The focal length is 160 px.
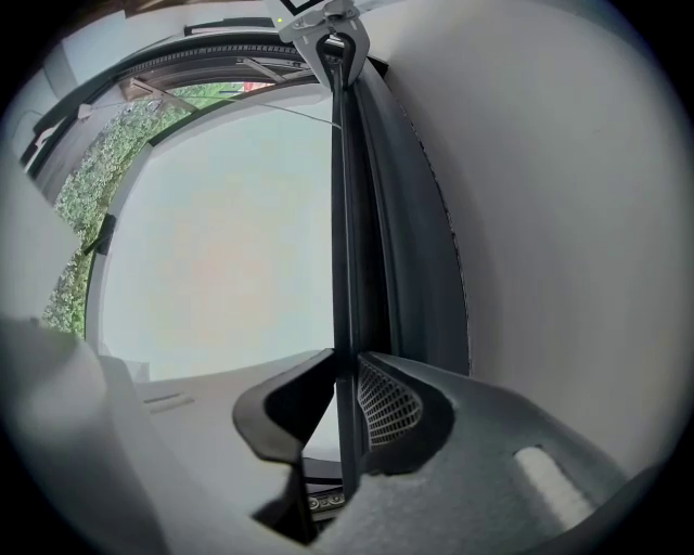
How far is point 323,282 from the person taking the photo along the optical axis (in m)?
0.195

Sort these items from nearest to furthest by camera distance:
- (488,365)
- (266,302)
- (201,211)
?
(488,365) < (266,302) < (201,211)

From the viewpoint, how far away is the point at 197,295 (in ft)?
0.641

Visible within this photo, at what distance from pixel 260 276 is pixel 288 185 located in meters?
0.155

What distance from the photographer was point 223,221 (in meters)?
0.221

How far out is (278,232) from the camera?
8.78 inches

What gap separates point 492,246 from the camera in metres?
0.121

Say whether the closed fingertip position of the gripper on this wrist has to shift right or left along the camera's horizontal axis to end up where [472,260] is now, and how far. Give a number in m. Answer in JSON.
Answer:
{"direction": "right", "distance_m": 0.135}

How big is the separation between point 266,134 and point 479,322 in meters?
0.506

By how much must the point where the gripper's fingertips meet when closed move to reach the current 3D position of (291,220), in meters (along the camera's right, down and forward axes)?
(-0.076, -0.131, 0.121)

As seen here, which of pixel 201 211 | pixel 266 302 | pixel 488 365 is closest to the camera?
pixel 488 365

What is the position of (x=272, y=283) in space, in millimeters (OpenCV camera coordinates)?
(-95, 13, 198)

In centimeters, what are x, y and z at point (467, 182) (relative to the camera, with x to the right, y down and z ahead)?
(13.3, -10.0, 14.2)

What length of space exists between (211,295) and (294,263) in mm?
137

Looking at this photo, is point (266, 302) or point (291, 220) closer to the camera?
point (266, 302)

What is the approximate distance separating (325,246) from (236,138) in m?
0.384

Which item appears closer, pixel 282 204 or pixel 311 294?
pixel 311 294

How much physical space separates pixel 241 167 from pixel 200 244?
0.167m

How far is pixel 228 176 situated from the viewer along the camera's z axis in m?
0.246

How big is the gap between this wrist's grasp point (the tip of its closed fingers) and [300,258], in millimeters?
134

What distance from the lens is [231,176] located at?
0.806ft

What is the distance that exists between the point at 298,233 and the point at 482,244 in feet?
0.726

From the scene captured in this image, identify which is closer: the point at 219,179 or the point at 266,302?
the point at 266,302

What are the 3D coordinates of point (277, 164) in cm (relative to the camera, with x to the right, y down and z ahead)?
(-12.8, -19.9, 25.3)

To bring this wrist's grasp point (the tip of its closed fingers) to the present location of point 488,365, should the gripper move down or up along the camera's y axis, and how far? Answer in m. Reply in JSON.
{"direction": "down", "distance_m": 0.039}

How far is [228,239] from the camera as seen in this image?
21.5cm

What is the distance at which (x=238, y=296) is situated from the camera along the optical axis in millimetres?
199
